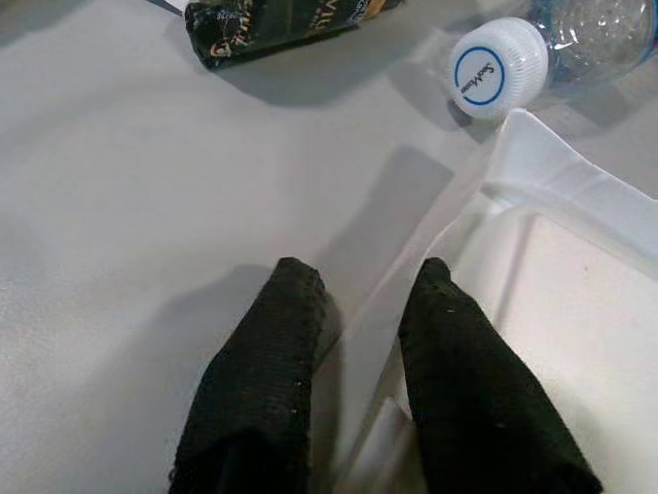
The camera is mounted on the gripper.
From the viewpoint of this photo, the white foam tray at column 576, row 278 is 12.2 cm away.
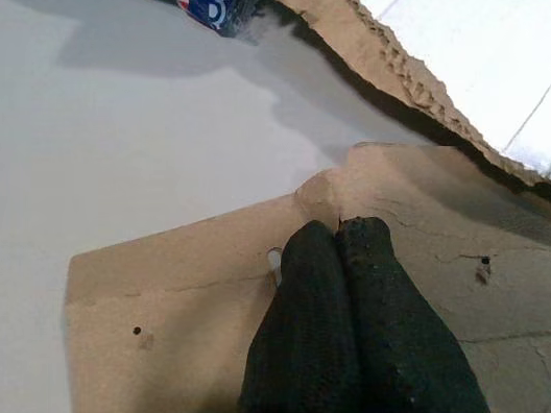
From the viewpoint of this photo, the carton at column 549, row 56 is 11.3 cm away.
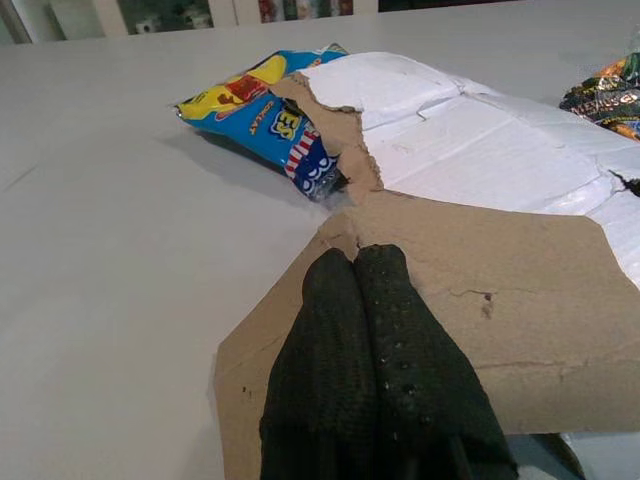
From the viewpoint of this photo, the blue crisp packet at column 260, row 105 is 24.2 cm away.
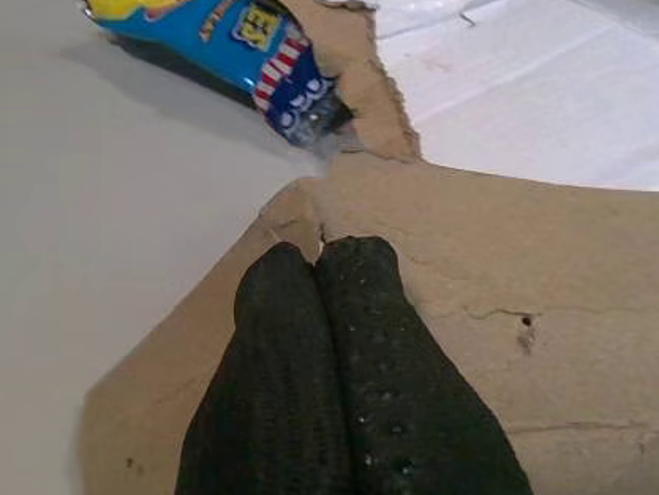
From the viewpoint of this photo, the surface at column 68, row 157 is 22.5 cm away.
